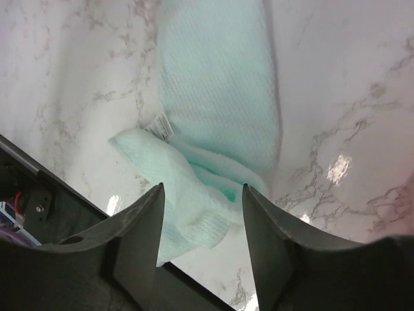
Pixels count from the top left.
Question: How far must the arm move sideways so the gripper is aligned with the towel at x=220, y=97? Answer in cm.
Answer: right by 1.8 centimetres

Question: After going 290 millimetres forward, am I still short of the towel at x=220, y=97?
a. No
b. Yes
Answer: a.

